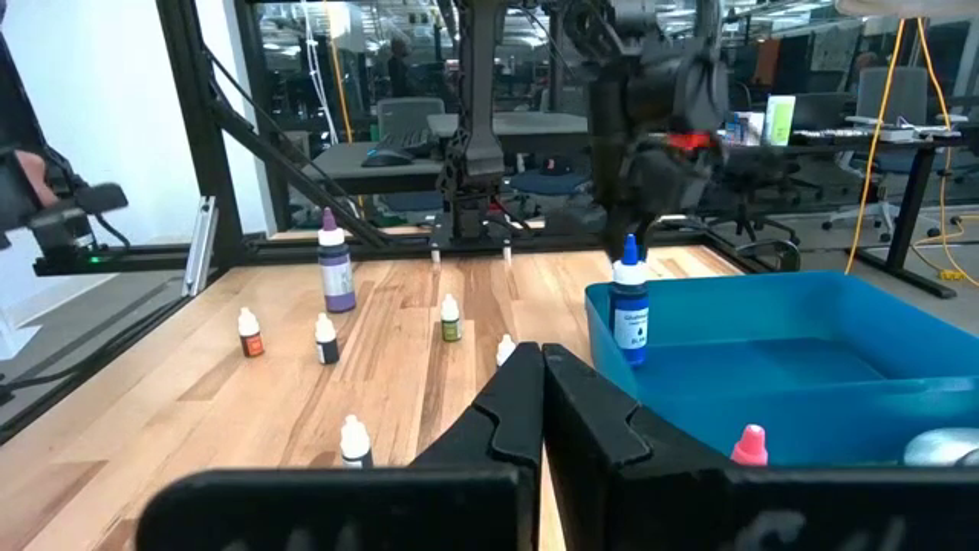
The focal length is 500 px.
> is the blue-capped bottle left of the jaws
Write 1 for yes and 0 for no.
0
> So how far away from us is the blue-capped bottle in this picture in inches?
Approx. 16.9 in.
